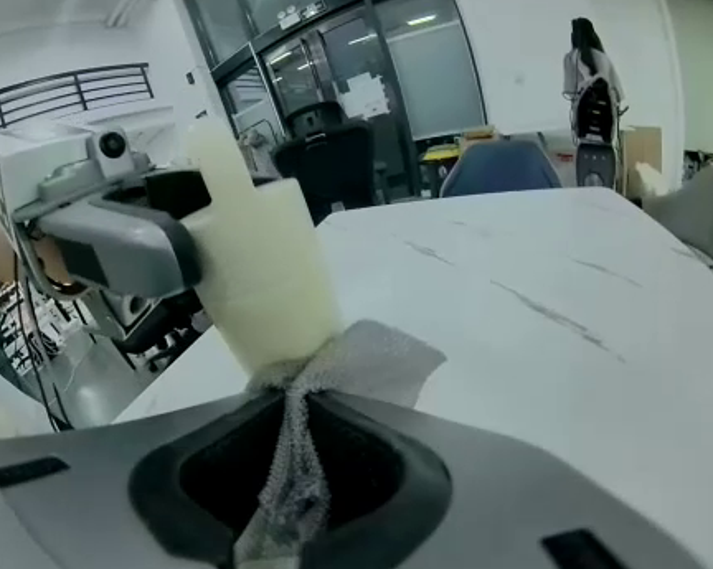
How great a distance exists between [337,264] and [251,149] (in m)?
3.278

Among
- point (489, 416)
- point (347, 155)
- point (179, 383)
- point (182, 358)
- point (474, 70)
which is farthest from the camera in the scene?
point (474, 70)

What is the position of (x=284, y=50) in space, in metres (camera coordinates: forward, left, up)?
(2.330, 0.760, 3.006)

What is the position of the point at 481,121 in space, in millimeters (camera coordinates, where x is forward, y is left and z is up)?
(2413, -1463, 1760)

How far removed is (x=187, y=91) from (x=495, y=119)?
13.541 ft

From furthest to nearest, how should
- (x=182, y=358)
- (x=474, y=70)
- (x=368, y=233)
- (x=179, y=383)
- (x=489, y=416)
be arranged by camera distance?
(x=474, y=70)
(x=368, y=233)
(x=182, y=358)
(x=179, y=383)
(x=489, y=416)

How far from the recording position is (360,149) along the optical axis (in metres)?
1.085

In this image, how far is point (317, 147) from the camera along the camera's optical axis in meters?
1.045

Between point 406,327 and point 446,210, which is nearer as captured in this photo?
point 406,327

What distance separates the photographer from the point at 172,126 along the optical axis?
2919mm

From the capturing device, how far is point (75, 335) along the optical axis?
1879 millimetres

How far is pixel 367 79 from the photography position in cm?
243.5

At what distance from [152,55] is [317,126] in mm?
4347

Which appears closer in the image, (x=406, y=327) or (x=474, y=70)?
(x=406, y=327)

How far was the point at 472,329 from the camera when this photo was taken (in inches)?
9.58

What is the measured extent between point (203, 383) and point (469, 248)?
15.83 inches

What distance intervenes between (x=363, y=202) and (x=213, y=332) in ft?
3.744

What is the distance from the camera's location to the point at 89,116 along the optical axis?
65.17 inches

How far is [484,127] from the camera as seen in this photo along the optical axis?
2.218m

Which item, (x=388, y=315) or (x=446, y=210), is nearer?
(x=388, y=315)

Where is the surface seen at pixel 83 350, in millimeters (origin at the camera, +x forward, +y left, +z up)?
(1603, 2787, -773)

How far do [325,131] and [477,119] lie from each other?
7.776 ft

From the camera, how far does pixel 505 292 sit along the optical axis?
0.900ft
